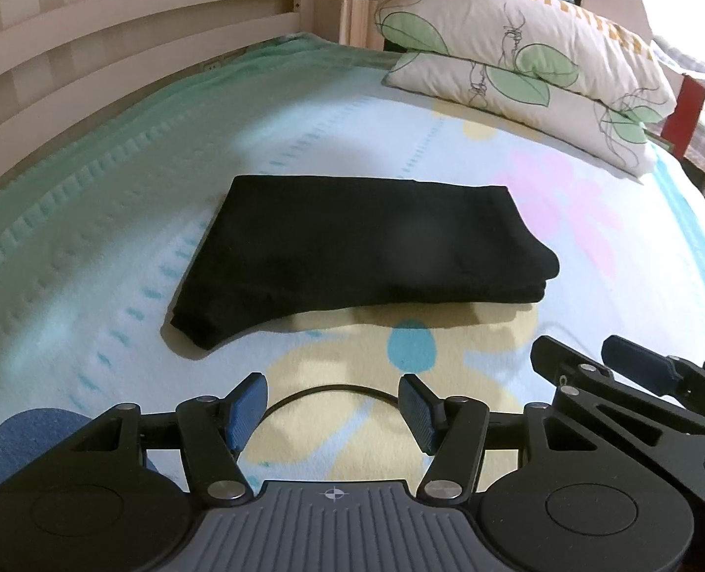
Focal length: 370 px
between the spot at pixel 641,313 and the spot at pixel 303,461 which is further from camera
the spot at pixel 641,313
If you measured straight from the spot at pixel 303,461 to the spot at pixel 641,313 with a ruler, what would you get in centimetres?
41.1 cm
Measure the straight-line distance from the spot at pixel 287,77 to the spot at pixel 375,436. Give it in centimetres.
75.4 cm
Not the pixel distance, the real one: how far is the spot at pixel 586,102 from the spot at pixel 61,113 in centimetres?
94.0 cm
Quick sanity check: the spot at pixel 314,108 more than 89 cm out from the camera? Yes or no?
no
